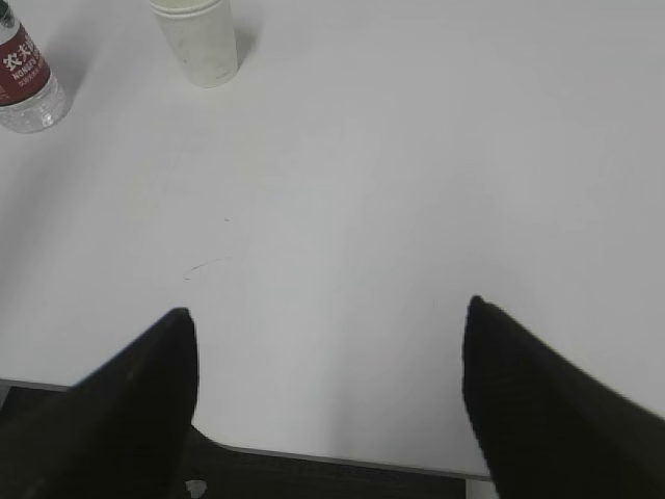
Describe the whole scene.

A mostly empty white tabletop fills the view, with a few small dark marks on its surface. A clear plastic bottle with a dark red label and a white cup-like container stand near the top left. Two dark gripper fingers reach in from the bottom corners.

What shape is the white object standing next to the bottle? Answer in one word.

Cylindrical

What's the range from the camera to pixel (235,233)? A rough figure will do. Tell me briefly.

About 16 inches.

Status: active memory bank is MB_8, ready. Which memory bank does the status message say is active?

The active memory bank is MB_8.

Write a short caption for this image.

Gripper over a nearly empty white table

Depth estimate for pixel (54,244), please. A rough figure will do. Tell me briefly.

Around 16 inches.

Which object lies further away from the lens, the cup @ (200,41) or pixel (352,257)? Answer in a sentence.

I'd go with the cup @ (200,41).

